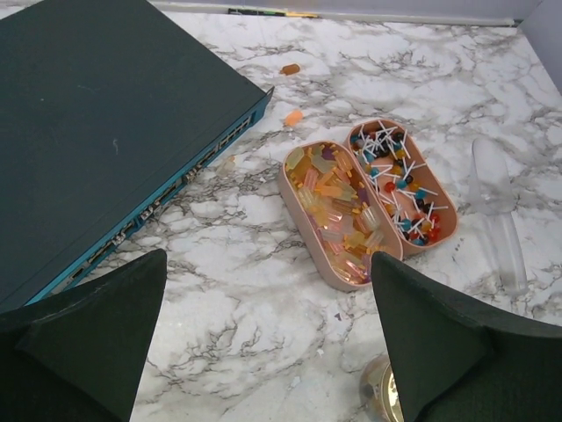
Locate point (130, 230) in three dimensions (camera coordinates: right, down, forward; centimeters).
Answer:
(-17.1, 1.7, 38.1)

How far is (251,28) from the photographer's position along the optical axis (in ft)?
1.832

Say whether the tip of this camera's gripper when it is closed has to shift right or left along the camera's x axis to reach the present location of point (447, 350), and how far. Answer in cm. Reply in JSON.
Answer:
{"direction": "right", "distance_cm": 4.6}

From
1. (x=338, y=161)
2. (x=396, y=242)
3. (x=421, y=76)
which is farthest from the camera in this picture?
(x=421, y=76)

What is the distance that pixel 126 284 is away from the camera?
0.362 ft

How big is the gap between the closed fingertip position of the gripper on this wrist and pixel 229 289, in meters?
0.259

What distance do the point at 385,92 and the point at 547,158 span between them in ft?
1.043

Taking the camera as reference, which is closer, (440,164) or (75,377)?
(75,377)

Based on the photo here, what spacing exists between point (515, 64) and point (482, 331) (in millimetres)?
825

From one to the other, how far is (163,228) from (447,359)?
369 millimetres

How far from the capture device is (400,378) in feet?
0.370

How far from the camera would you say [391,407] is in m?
0.328

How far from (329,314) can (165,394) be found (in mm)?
195

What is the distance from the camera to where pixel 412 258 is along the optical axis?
464mm

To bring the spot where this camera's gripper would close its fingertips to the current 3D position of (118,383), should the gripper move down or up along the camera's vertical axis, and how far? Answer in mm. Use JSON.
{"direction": "down", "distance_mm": 33}

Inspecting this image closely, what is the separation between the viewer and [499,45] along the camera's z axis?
70.1 centimetres

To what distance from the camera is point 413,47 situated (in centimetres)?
63.4

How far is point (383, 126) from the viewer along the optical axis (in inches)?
19.42

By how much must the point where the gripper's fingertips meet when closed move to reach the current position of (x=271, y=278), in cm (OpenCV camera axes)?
(-0.8, 5.6, 26.0)

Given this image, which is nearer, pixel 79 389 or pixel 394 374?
pixel 79 389

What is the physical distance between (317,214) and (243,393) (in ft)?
0.729

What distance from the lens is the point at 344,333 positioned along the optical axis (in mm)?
404

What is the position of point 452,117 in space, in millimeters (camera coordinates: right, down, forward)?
(290, -168, 587)

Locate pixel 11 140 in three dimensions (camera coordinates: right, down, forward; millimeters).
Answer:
(-285, -79, 356)

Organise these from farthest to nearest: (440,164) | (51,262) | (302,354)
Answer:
(440,164) → (302,354) → (51,262)

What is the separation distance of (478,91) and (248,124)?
44.7 centimetres

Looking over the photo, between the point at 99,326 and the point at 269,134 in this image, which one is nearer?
the point at 99,326
